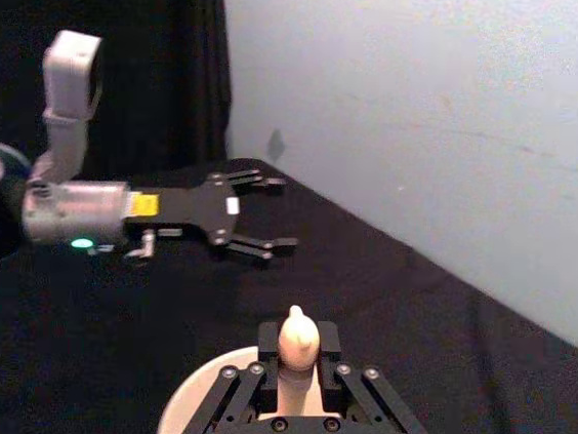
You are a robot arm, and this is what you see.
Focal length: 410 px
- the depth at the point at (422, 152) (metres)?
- about 0.519m
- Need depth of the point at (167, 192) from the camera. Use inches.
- about 14.3in
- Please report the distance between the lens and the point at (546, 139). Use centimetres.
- about 39.2cm
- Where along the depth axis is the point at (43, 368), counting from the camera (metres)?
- about 0.351m
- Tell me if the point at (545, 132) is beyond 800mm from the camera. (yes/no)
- no
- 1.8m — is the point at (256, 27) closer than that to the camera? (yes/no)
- yes
